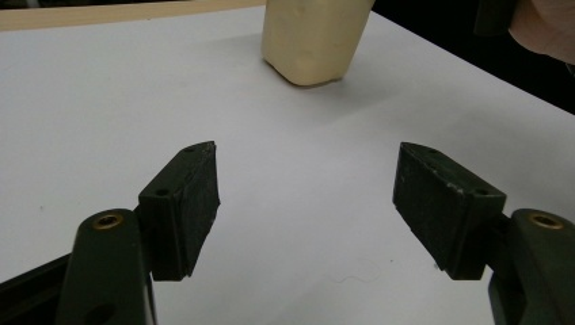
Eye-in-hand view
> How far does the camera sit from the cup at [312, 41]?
Approx. 26.6 centimeters
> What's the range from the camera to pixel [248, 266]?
Approx. 16.7 centimeters
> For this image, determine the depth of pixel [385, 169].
Approx. 24.8 centimeters
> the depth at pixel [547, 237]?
Approx. 6.1 centimeters
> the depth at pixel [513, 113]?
Approx. 37.0 centimeters
